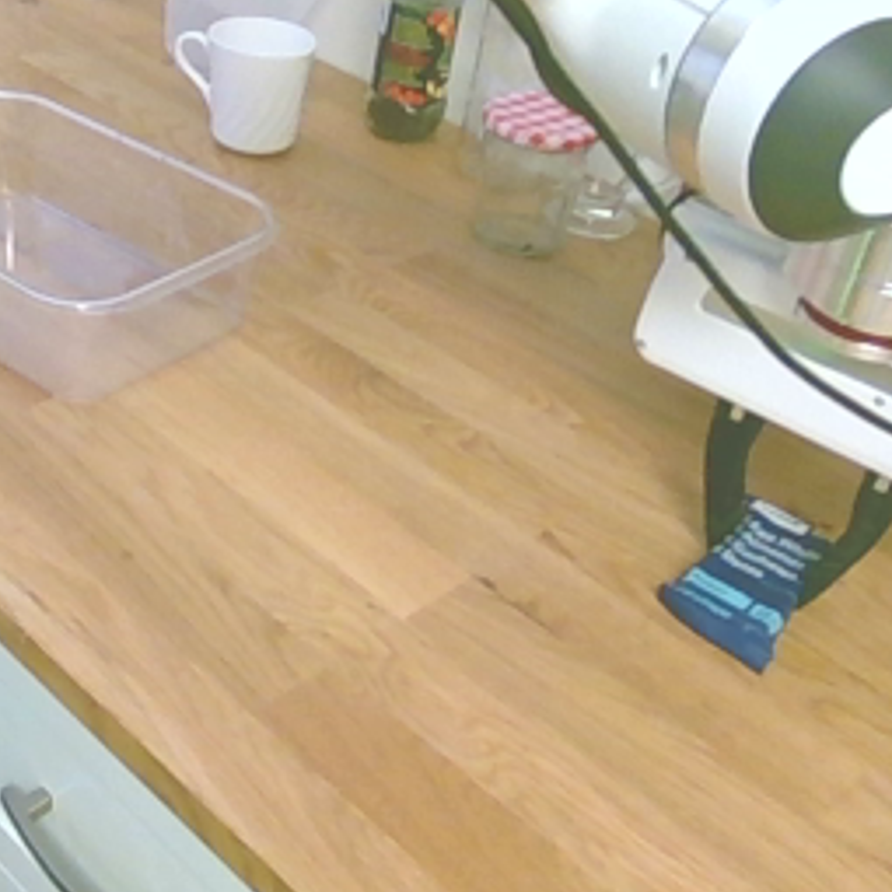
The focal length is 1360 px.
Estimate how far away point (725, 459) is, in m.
0.68
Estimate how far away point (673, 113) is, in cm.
49.5
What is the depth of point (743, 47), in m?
0.47
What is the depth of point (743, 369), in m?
0.64
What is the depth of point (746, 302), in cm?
62.7
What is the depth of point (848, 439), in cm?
61.7
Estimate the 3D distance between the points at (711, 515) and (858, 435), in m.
0.10
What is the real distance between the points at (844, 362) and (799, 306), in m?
0.03
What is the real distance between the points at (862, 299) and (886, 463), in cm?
9.0
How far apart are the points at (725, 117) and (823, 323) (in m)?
0.15
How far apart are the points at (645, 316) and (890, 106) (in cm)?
22.4
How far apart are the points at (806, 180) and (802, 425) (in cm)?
19.6
